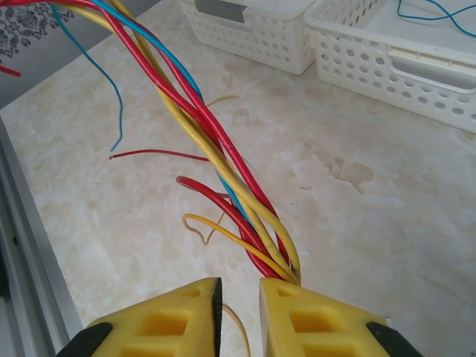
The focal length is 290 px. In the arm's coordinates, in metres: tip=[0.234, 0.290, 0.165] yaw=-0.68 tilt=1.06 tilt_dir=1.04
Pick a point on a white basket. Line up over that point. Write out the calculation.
White basket: at (415, 66)
Going straight down, the gripper lands at: (292, 340)
Offset right in the picture ≈ 0.130 m
Offset up in the picture ≈ 0.191 m
Picture right, in the arm's axes = (cos(yaw), sin(yaw)) = (cos(-0.68), sin(-0.68)) = (0.778, -0.629)
Picture up, in the arm's axes = (-sin(yaw), cos(yaw)) = (0.629, 0.778)
Move = offset right × picture right + offset up × picture up = 0.130 × (0.778, -0.629) + 0.191 × (0.629, 0.778) = (0.221, 0.067) m
Goal = tip + move = (0.234, 0.290) + (0.221, 0.067) = (0.455, 0.357) m
Length of the move = √(0.221² + 0.067²) = 0.231 m
Already lined up (within 0.02 m)? 0.231 ≥ 0.02, so no
